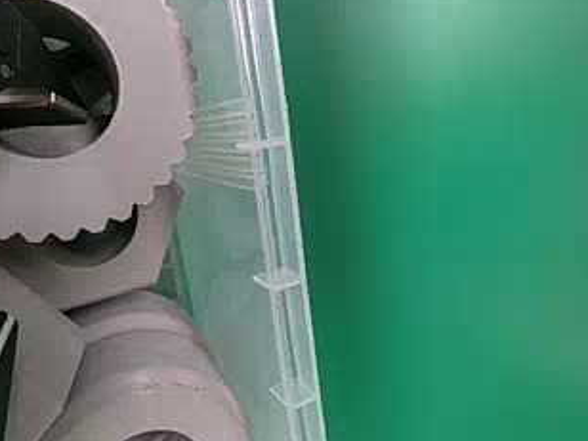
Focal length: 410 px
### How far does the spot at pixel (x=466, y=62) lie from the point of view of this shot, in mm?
The estimated depth of the spot at pixel (x=466, y=62) from the camera is 349 millimetres.

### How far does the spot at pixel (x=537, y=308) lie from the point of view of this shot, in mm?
The estimated depth of the spot at pixel (x=537, y=308) from the camera is 417 millimetres.

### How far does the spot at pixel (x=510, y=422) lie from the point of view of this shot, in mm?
The estimated depth of the spot at pixel (x=510, y=422) from the camera is 422 millimetres.

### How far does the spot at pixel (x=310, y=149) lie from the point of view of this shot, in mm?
The estimated depth of the spot at pixel (x=310, y=149) from the camera is 321 millimetres.

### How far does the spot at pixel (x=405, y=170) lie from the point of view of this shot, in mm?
The estimated depth of the spot at pixel (x=405, y=170) from the camera is 338 millimetres.

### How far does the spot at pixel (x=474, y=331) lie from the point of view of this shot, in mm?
The estimated depth of the spot at pixel (x=474, y=331) from the camera is 386 millimetres.

